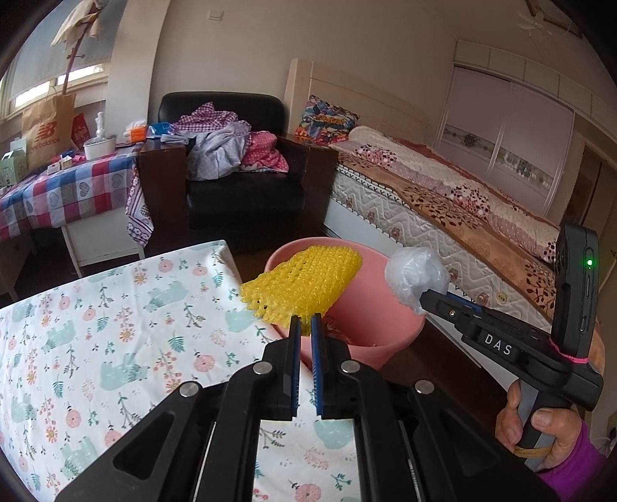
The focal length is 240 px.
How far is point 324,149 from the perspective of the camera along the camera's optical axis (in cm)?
105.7

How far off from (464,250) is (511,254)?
0.20 m

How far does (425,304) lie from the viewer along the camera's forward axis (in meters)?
0.19

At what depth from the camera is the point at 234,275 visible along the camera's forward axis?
324 mm

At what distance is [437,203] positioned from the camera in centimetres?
86.0

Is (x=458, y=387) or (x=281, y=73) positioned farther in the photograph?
(x=281, y=73)

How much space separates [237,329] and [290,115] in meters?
1.56

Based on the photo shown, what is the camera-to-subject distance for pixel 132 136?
84.2 cm

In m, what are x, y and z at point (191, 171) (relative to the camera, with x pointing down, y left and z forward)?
(-0.394, 0.501, 0.892)

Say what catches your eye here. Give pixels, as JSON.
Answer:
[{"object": "tabletop", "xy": [97, 327]}, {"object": "yellow foam net", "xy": [304, 285]}]

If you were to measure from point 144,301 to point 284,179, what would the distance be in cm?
99.6

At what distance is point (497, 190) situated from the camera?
146.3cm

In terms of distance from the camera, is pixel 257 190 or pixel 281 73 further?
pixel 281 73

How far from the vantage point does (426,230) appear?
2.773 feet

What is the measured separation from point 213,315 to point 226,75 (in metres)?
1.57

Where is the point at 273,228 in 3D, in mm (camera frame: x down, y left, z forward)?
(-164, 161, 1149)

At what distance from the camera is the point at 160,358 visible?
0.680 feet

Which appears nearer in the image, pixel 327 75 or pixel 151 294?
pixel 151 294
